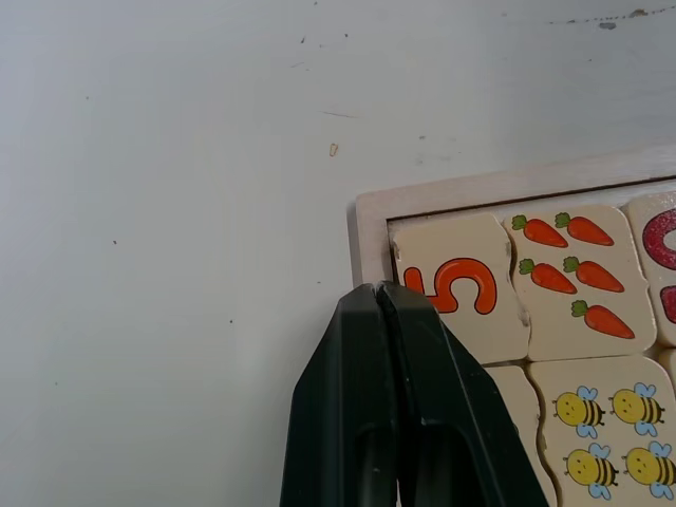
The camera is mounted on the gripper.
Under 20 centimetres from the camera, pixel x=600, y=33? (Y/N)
Y
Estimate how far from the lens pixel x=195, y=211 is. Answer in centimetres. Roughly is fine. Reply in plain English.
The estimated depth of pixel x=195, y=211 from the camera is 13 centimetres.
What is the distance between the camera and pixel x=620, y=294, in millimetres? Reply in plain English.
The range from the camera to pixel x=620, y=294 is 96 millimetres.
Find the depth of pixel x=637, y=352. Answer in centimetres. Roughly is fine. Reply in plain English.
The camera is separated from pixel x=637, y=352 by 9 centimetres.
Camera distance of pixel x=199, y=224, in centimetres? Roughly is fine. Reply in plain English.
Pixel x=199, y=224 sits 13 centimetres from the camera.
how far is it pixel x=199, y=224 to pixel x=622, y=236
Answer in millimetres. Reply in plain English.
The 3D distance between pixel x=199, y=224 and pixel x=622, y=236 comes to 114 millimetres.
